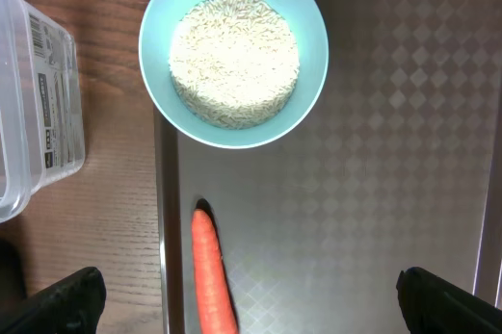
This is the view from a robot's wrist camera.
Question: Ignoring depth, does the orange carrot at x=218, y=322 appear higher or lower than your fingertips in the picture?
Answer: lower

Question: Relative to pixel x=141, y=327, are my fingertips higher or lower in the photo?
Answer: higher

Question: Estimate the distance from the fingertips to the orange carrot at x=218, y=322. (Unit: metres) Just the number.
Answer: 0.180

